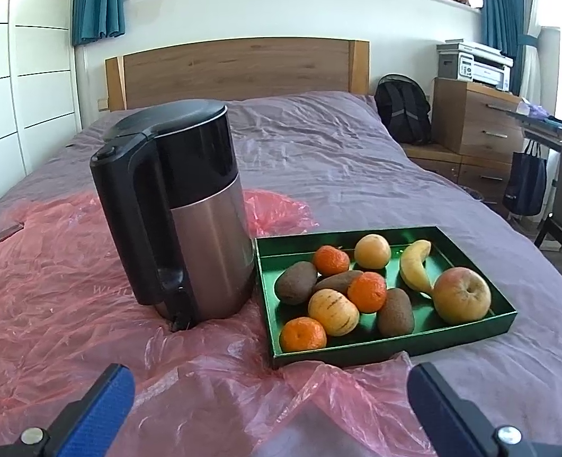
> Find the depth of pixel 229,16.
Somewhere near 1.60 metres.
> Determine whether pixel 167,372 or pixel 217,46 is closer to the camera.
That would be pixel 167,372.
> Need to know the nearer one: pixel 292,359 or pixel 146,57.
Pixel 292,359.
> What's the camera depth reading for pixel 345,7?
Close to 1.58 metres.
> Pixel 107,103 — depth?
That's 1.75 metres.
